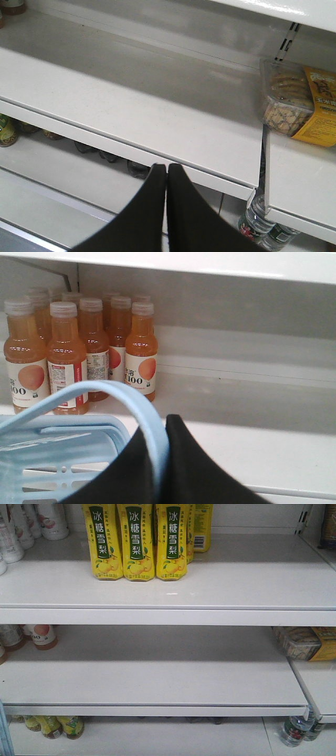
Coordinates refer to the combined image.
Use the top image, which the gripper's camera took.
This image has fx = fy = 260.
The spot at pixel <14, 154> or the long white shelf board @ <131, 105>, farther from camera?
The spot at pixel <14, 154> sits farther back.
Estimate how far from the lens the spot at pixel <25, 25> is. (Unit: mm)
It's about 707 millimeters away.
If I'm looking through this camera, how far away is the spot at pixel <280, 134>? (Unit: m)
Around 0.511 meters.
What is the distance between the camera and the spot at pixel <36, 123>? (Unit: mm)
Around 498 millimeters.
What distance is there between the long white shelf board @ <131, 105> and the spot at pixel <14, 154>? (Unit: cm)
It's about 43.6 centimeters.
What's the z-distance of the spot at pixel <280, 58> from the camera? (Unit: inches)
About 24.5 inches.
